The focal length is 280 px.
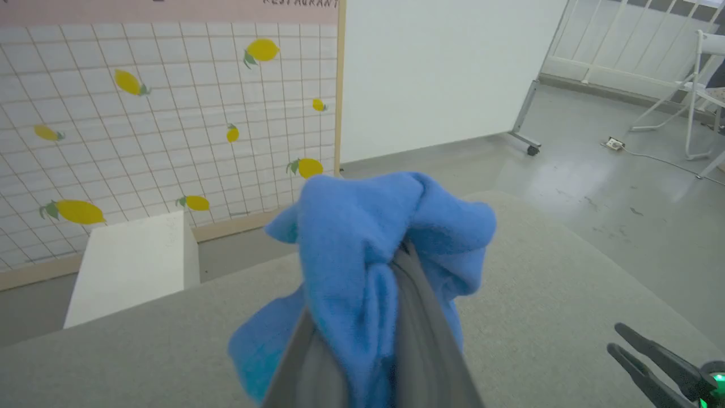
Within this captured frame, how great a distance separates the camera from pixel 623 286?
449mm

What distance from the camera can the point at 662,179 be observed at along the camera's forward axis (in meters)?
1.44

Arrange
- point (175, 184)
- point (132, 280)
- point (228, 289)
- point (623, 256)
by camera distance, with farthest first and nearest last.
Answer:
point (623, 256) > point (175, 184) > point (132, 280) > point (228, 289)

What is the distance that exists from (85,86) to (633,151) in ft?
8.34

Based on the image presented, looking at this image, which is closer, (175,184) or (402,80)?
(175,184)

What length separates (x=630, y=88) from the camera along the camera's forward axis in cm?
242.2

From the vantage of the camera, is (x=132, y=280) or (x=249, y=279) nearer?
(x=249, y=279)

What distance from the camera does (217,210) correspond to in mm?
828

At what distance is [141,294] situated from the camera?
573 mm

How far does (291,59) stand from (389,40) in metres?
0.44

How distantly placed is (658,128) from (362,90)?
8.039 ft

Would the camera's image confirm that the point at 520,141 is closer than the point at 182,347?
No

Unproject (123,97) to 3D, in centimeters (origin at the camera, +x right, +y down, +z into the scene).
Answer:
(-50.0, -20.1, 56.0)

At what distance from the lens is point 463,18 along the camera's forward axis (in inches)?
40.93

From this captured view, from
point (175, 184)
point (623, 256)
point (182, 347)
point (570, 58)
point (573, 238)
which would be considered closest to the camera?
point (182, 347)

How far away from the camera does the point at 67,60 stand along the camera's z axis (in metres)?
0.48

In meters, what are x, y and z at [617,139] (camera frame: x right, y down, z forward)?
(1.728, -0.362, 1.801)

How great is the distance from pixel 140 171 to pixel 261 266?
0.49m

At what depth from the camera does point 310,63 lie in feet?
2.31

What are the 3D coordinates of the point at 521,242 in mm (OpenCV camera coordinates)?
(291, 91, 497)

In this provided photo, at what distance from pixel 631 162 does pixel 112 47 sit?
2.33 m

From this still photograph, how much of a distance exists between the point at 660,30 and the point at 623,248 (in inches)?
87.93

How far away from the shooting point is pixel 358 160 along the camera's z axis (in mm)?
1273
